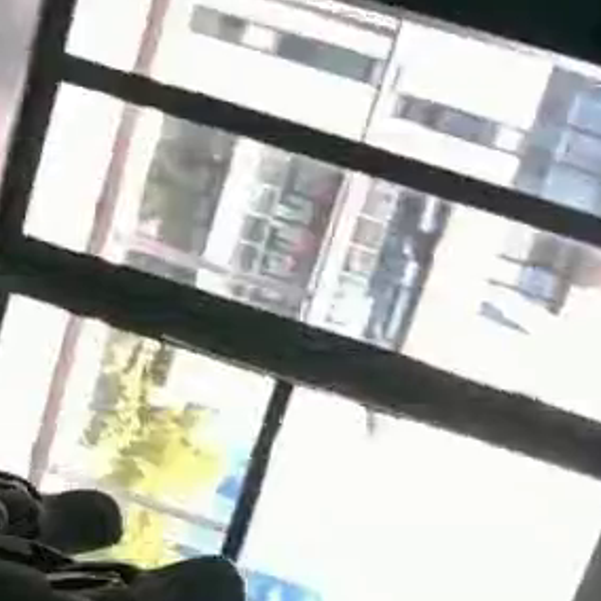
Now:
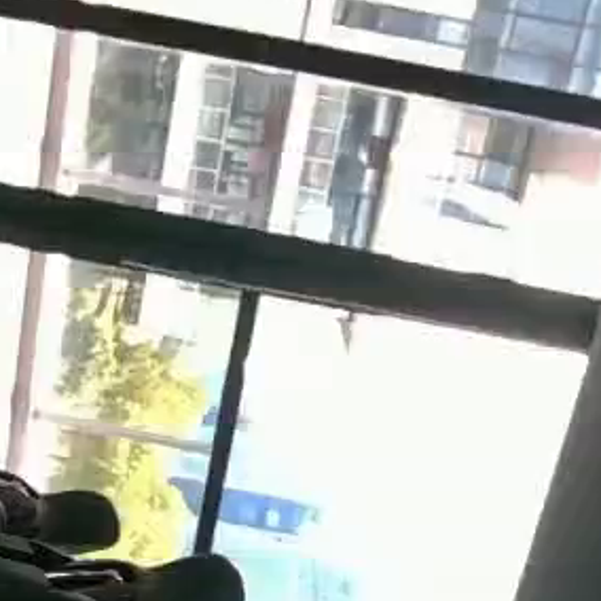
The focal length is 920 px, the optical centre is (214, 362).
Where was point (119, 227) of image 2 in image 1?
[159, 299]
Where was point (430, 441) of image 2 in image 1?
[447, 548]
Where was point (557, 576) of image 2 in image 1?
out of view
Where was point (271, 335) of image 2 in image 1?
[299, 422]
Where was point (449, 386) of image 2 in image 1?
[472, 495]
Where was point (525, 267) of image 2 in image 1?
[562, 385]
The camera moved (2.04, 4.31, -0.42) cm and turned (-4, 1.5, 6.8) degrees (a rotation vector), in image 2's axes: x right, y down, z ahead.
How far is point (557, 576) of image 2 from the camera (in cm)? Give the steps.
Same point in image 1: out of view, so can't triangulate
Depth by eye ≈ 274.9 cm
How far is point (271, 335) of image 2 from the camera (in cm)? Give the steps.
Same point in image 1: (299, 422)
Lens distortion: small
Without the rotation = (299, 422) rotated by (4, -1.5, -6.8) degrees = (277, 349)
Parallax in y = 349 - 335 = 14 px
Pixels from centre = 349 - 362 = -13 px
Depth = (focal length × move down - pixels from centre × move ahead) / parallax = (920 × 4.31 - (-13) × (-0.42)) / 14 = (3965.2 - 5.46) / 14 = 3959.74 / 14 = 282.8 cm
